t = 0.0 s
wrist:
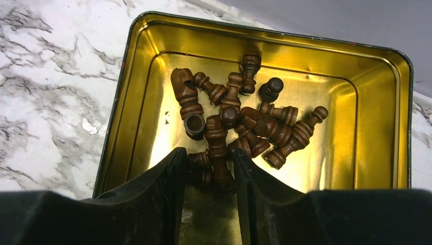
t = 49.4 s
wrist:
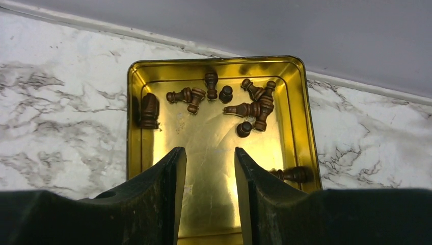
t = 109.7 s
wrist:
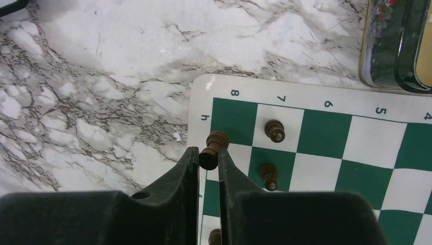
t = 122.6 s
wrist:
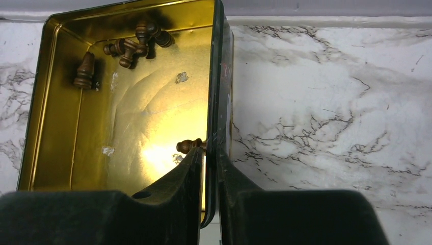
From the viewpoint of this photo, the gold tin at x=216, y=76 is 15.3 cm away.
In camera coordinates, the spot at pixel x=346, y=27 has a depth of 18.1 cm.
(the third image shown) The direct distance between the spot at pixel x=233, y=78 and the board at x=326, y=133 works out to 8.8 cm.
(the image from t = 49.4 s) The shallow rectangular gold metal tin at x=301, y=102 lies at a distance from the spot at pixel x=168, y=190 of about 17.3 cm.
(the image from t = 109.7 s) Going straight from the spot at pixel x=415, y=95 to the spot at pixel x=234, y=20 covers 14.8 cm.
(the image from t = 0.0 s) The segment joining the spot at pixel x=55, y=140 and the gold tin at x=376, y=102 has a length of 23.8 cm.
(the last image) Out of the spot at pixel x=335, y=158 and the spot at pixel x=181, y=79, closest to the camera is the spot at pixel x=335, y=158.
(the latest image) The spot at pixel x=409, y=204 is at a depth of 15.2 cm.
